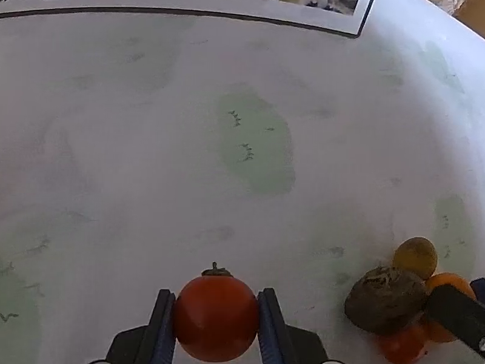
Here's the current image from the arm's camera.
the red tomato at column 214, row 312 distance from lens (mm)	107
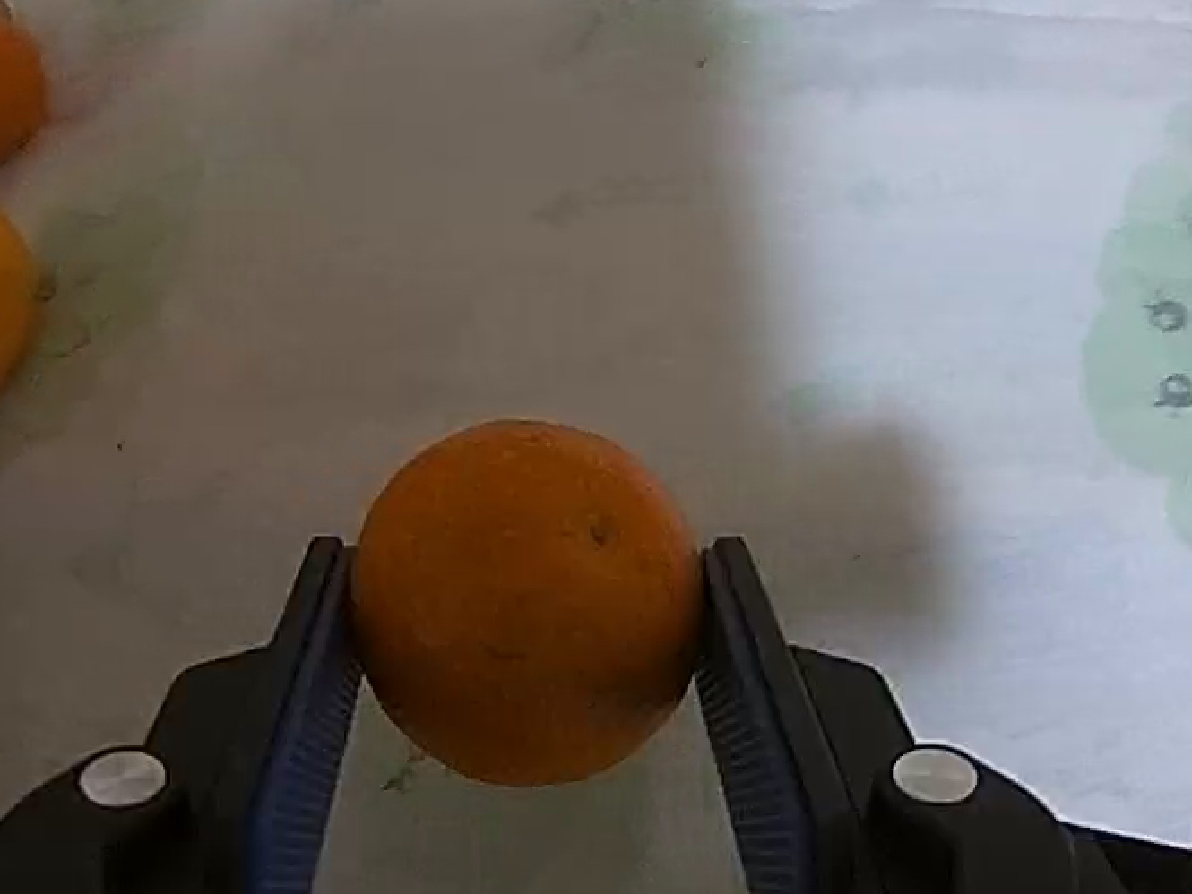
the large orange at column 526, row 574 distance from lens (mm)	104
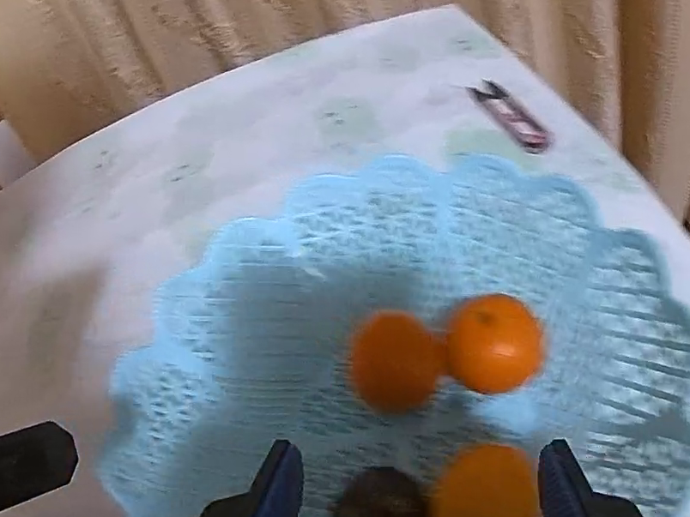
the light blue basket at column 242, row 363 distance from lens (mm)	225
